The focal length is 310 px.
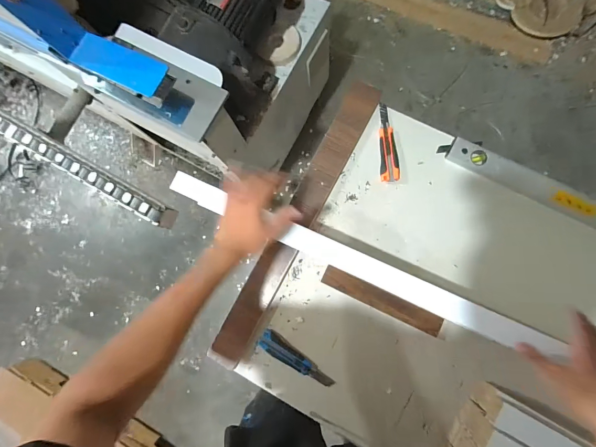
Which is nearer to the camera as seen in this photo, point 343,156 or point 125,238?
point 343,156

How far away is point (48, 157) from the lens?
0.72 metres

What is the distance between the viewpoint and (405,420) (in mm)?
649

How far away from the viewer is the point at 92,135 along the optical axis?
5.381ft

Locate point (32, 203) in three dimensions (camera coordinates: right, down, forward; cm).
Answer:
(-136.3, -10.4, 160.2)

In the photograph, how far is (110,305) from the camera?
1.51m

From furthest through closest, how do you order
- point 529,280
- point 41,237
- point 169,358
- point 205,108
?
1. point 41,237
2. point 205,108
3. point 529,280
4. point 169,358

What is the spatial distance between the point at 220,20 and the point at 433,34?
1.13 meters

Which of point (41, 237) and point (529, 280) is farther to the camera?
point (41, 237)

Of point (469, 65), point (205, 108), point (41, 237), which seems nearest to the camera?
point (205, 108)

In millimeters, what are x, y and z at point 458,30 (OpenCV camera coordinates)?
(758, -911, 1473)

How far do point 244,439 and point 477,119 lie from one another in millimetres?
1554

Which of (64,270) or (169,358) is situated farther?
(64,270)

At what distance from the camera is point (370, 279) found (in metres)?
0.67

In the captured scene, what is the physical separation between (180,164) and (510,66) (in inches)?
64.29

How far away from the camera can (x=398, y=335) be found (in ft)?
2.16

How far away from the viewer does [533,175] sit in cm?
64.5

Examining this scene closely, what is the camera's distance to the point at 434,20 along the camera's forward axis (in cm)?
149.4

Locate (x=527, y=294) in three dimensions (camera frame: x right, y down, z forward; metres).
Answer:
(0.469, 0.144, 0.638)

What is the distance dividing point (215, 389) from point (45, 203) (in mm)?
1268

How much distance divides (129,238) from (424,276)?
1.40 m

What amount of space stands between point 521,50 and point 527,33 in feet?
0.30

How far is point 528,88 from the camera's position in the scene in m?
1.46
